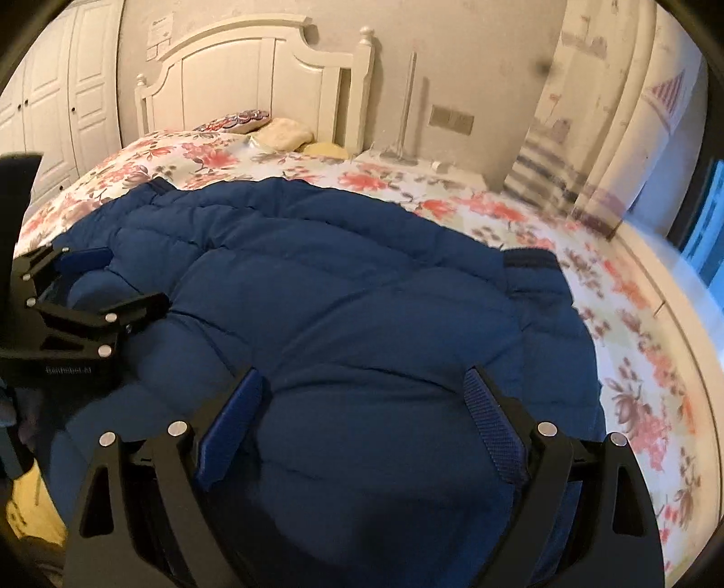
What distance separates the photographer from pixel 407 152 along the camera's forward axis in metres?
1.05

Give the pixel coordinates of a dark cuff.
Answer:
(530,260)

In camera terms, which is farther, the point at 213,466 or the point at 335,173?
the point at 335,173

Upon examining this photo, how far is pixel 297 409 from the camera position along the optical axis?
0.338 feet

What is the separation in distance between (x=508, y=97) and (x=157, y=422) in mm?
1261

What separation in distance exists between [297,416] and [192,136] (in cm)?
60.7

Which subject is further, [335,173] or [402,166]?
[402,166]

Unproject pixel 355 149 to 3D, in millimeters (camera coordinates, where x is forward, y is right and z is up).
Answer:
(1053, -33, 627)

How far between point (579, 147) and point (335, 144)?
954mm

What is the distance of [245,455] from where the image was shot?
3.53 inches

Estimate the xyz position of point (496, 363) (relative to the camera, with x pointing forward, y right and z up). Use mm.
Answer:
(116, 62, -30)

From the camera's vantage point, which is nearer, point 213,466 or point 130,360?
point 213,466

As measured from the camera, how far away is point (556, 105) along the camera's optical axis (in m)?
0.53

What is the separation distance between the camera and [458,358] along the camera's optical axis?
115 millimetres

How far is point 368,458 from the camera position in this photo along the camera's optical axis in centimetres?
9.0

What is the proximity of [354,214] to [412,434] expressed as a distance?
5.48 inches

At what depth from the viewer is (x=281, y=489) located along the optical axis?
8.1 centimetres

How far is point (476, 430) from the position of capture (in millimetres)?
96
